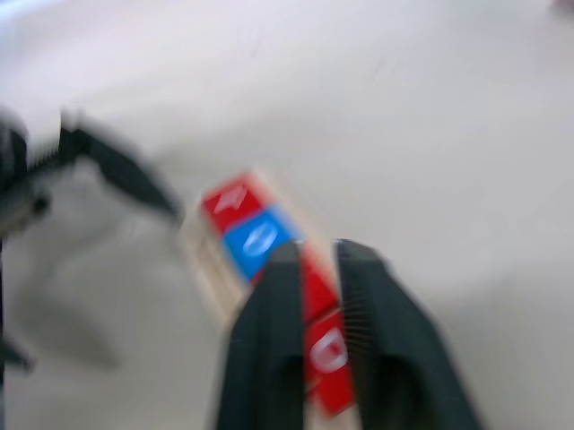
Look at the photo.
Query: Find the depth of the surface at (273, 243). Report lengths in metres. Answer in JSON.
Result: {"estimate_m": 0.166}
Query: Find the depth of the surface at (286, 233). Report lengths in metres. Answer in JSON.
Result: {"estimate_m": 0.168}
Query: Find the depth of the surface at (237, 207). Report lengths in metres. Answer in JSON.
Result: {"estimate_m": 0.185}
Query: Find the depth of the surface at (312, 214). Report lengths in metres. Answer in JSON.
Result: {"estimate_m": 0.181}
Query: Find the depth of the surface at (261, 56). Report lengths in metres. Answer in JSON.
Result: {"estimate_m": 0.285}
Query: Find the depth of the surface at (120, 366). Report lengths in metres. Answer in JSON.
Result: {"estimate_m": 0.150}
